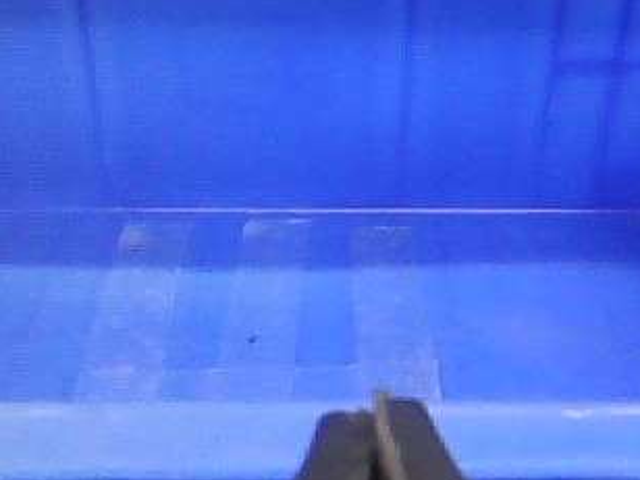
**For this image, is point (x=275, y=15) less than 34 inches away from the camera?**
Yep.

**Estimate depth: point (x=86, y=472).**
About 14.0 centimetres.

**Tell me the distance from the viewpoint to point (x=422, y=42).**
About 40.7 centimetres.

